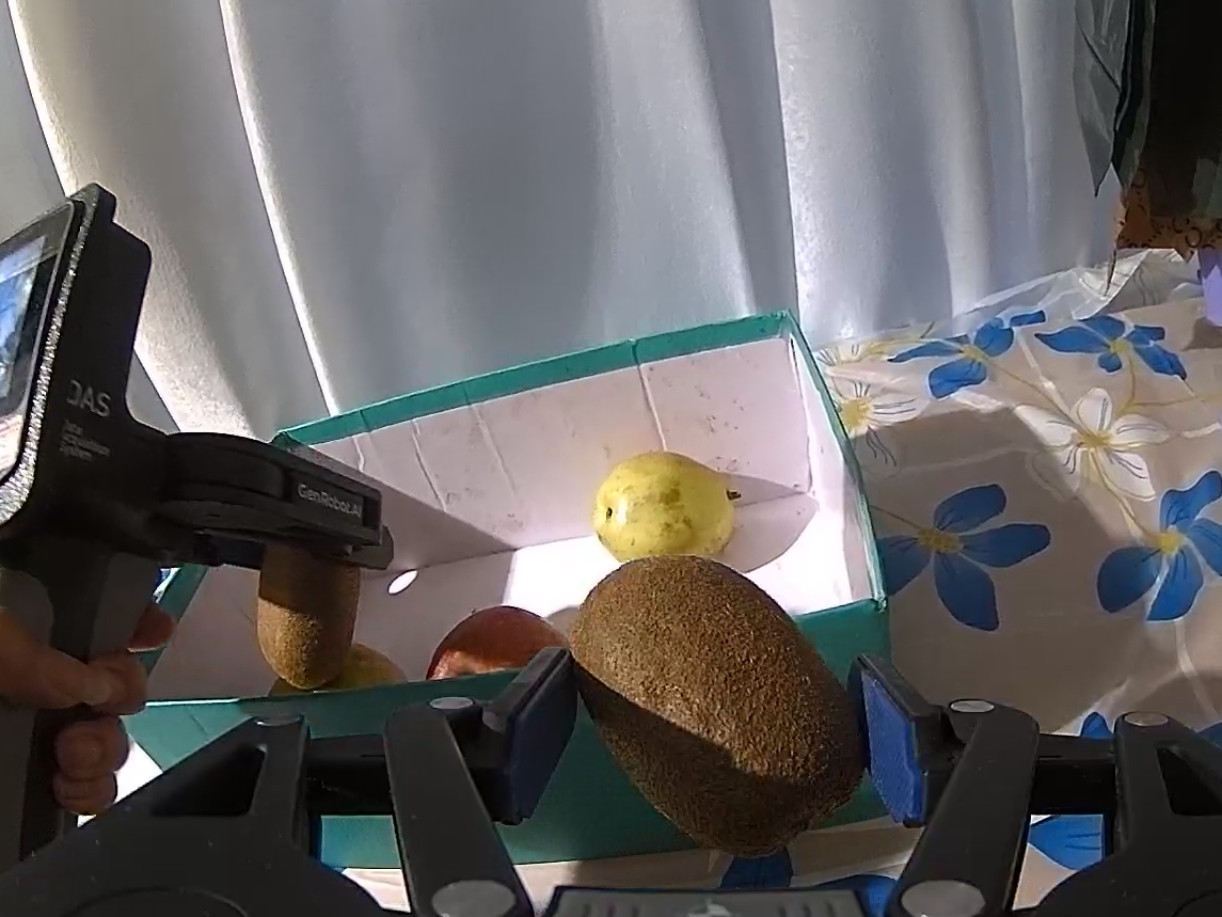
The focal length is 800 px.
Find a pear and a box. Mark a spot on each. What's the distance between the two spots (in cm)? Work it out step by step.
Pear: pixel (664, 503), depth ~ 36.9 cm
Box: pixel (592, 818), depth ~ 25.4 cm
Offset in the image plane ~ 10.7 cm
Depth offset = 36.9 - 25.4 = 11.5 cm
Distance = sqrt(offset in the image plane**2 + depth offset**2) = sqrt(10.7**2 + 11.5**2) = 15.7 cm
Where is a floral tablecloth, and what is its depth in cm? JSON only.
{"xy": [1179, 508], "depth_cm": 35.0}
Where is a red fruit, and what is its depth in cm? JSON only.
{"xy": [491, 642], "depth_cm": 29.8}
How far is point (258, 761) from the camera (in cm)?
7.7
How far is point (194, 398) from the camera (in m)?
0.489
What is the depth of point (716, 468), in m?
0.422
